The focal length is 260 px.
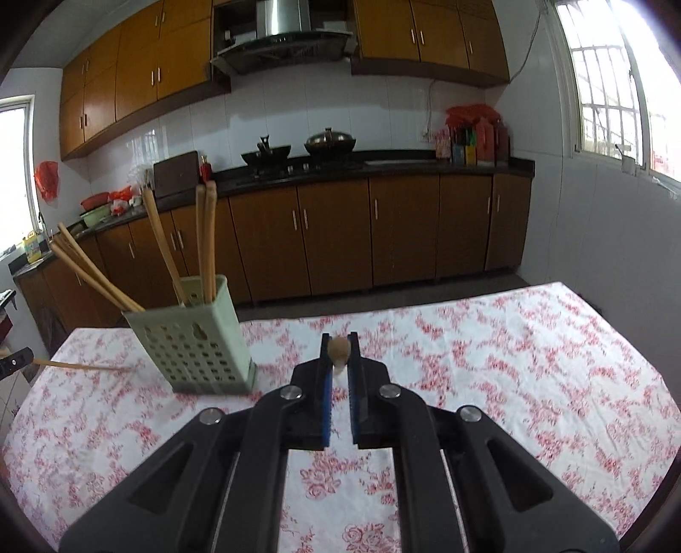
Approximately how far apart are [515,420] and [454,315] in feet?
0.704

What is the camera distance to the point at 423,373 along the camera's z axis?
30.6 centimetres

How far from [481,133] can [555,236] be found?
2.713 ft

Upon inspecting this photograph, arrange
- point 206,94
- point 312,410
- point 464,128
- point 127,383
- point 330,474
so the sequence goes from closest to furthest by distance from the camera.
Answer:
point 312,410, point 330,474, point 127,383, point 206,94, point 464,128

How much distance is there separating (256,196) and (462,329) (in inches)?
47.49

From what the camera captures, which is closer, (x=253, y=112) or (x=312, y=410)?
(x=312, y=410)

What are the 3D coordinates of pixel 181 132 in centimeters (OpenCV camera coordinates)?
(-119.9, -110.4, 149.0)

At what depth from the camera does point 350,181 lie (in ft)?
4.221

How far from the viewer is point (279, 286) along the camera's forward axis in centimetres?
152.7

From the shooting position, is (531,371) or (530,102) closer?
(531,371)

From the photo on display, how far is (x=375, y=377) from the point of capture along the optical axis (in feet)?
0.292

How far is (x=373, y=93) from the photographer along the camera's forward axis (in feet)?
5.006

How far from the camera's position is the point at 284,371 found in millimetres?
328

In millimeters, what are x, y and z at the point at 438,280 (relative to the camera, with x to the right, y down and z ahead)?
(671, 23, 1688)

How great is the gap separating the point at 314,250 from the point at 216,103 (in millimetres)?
1347

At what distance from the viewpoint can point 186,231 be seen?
4.271ft

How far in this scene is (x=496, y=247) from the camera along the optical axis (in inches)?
60.04

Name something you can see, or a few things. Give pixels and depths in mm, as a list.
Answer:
- chopstick (339, 350): 112 mm
- holder (194, 340): 244 mm
